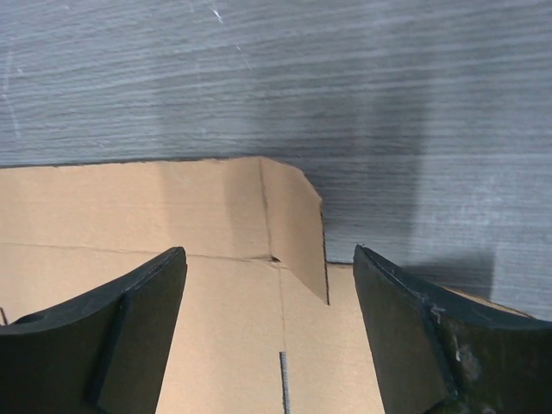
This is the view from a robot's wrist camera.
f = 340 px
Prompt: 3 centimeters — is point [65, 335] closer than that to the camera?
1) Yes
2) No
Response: 2

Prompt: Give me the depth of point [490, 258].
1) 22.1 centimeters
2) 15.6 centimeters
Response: 2

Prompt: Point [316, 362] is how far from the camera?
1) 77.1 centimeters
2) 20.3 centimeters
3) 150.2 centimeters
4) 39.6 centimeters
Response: 2

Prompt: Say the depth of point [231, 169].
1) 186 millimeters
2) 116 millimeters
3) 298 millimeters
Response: 1

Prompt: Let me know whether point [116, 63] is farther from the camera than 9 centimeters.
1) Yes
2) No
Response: 1

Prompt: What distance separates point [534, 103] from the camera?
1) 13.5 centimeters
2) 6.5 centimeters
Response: 1

